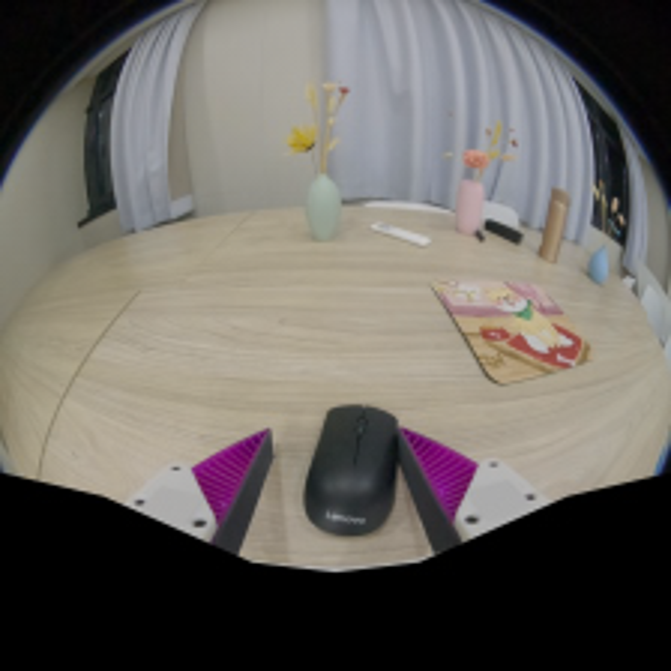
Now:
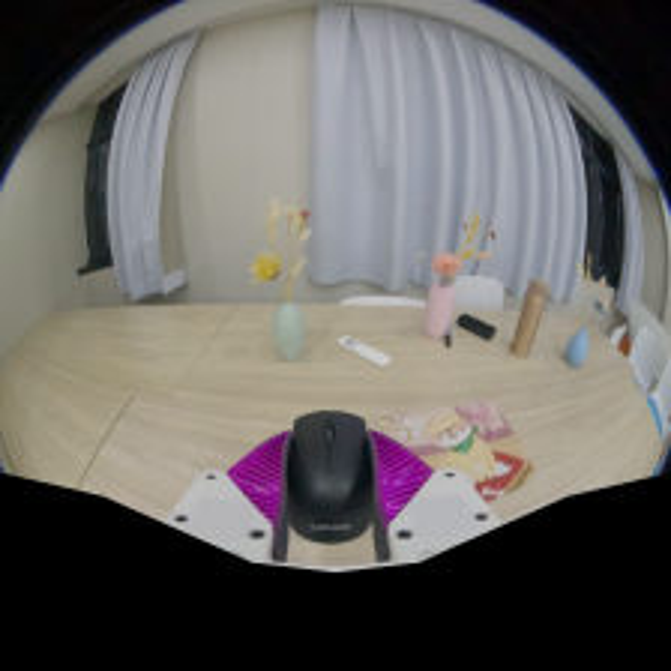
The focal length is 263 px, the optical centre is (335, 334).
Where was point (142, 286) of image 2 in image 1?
[147, 216]
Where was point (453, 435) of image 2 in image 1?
[512, 304]
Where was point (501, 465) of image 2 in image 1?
[564, 338]
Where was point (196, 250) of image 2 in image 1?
[204, 176]
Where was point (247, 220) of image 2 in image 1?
[259, 141]
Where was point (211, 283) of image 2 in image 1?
[220, 207]
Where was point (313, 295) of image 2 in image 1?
hidden
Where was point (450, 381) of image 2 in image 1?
[493, 264]
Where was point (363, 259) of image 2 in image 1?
[381, 176]
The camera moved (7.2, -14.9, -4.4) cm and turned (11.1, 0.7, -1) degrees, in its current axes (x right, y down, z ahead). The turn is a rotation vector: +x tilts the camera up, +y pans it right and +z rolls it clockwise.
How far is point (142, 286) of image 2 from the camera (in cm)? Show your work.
Same point in image 1: (147, 216)
Lens distortion: too large to triangulate
Depth by eye ≈ 105.5 cm
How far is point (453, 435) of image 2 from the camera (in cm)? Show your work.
Same point in image 1: (512, 304)
Lens distortion: too large to triangulate
Depth by eye ≈ 39.3 cm
